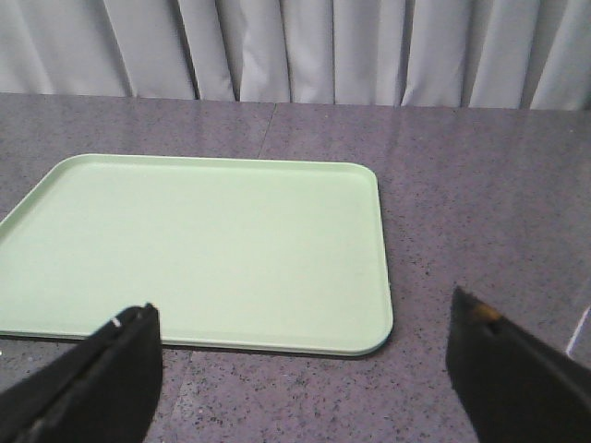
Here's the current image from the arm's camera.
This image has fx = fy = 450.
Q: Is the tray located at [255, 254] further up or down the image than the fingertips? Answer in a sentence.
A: In the image, the tray located at [255, 254] appears further up.
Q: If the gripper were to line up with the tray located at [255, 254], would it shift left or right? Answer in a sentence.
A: To line up with the tray located at [255, 254], the gripper must shift left.
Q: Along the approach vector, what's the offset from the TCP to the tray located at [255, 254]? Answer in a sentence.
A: Depth-wise, along the approach, the tray located at [255, 254] lies in front of the fingers by 28.6 centimetres.
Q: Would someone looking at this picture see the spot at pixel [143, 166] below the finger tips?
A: No.
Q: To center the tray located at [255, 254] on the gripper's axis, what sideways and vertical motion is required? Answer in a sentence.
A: Aligning the claw with the tray located at [255, 254] in the tool frame takes 4.0 centimetres left and 11.6 centimetres down.
